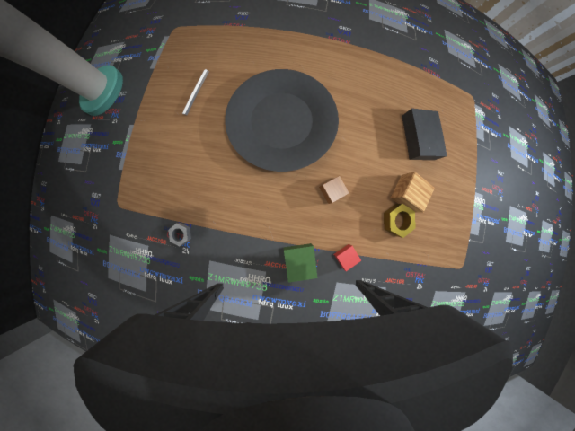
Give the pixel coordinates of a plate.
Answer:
[281, 119]

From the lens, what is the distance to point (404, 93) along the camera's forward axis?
0.296 metres

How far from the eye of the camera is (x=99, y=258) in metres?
0.284

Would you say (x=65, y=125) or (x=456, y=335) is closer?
(x=456, y=335)

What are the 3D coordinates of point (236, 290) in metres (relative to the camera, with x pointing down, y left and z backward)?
(0.098, 0.066, -0.293)

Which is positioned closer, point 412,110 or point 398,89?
point 412,110

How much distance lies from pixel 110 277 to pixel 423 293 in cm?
48.2

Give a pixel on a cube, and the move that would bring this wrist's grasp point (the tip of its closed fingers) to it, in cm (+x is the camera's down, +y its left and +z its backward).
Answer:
[334, 189], offset (-8.0, -5.3, -10.7)

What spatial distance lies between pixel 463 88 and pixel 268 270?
45.7 cm

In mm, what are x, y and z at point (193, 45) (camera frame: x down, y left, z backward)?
(-266, 147, -282)

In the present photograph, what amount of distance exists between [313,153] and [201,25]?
29.3cm

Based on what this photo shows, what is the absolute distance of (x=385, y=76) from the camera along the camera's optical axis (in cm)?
29.5

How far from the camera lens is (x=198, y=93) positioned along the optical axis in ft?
0.935

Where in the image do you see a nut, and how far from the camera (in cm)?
(175, 237), 28.3 cm

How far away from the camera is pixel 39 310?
0.278 meters

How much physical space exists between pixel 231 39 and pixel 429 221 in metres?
0.404

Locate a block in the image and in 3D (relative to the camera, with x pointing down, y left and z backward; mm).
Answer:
[300, 262], at (55, -15, -272)

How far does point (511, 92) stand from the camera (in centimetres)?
30.7

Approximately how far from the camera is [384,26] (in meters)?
0.294

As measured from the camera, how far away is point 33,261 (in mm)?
276
